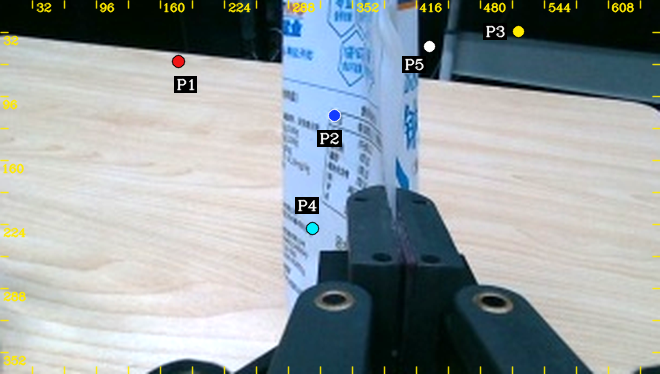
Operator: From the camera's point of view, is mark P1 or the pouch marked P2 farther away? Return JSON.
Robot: {"estimate": "mark P1"}
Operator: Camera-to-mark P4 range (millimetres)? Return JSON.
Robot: {"estimate_mm": 148}
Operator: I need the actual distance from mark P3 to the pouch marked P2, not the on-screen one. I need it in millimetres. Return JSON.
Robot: {"estimate_mm": 1552}
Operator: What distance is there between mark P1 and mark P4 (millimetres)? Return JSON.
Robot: {"estimate_mm": 460}
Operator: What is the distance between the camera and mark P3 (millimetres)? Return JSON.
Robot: {"estimate_mm": 1482}
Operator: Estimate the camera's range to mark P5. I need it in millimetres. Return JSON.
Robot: {"estimate_mm": 1690}
